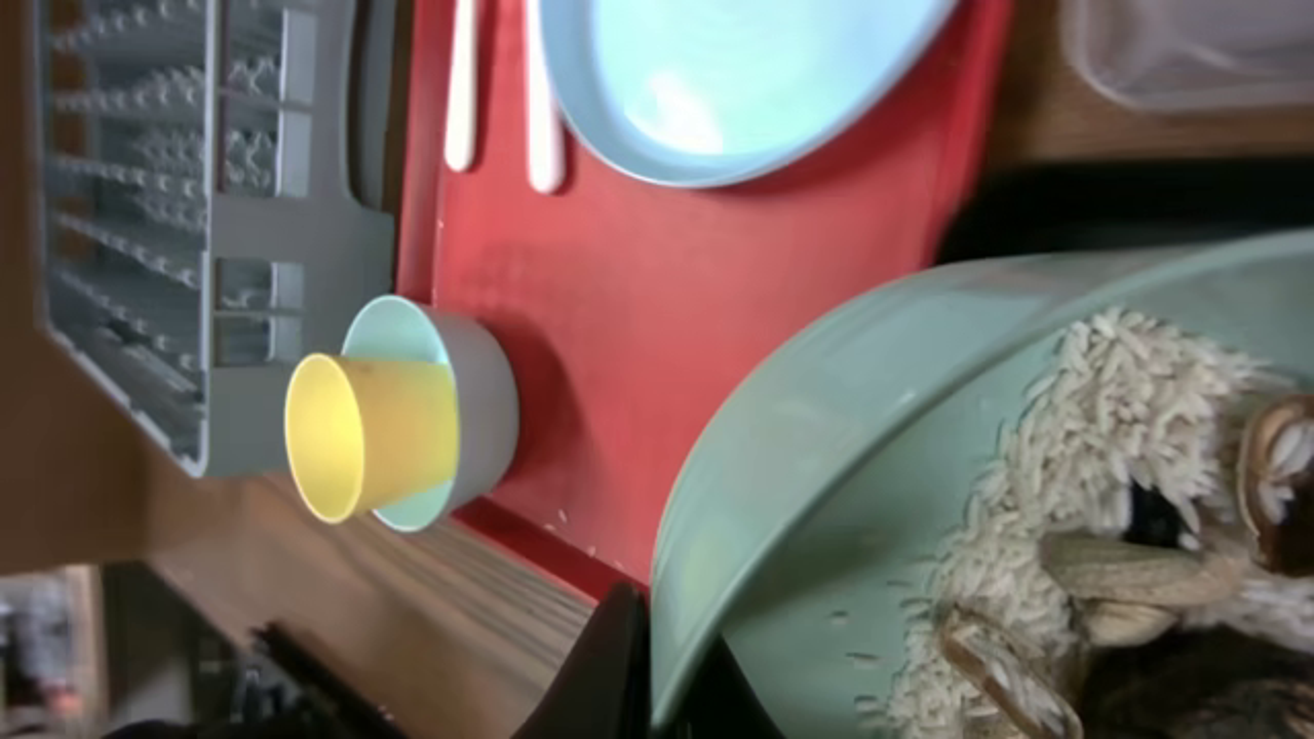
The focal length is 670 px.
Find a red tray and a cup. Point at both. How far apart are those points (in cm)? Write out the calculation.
Red tray: at (637, 284), depth ≈ 28.9 cm
Cup: at (372, 421), depth ≈ 27.8 cm
Difference across the image ≈ 12.5 cm
Depth difference = 28.9 - 27.8 = 1.1 cm
Distance = √(difference across the image² + depth difference²) = √(12.5² + 1.1²) = 12.5 cm
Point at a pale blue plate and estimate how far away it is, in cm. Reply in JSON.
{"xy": [709, 85], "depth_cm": 25.7}
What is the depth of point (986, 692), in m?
0.119
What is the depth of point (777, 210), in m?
0.244
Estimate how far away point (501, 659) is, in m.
0.372
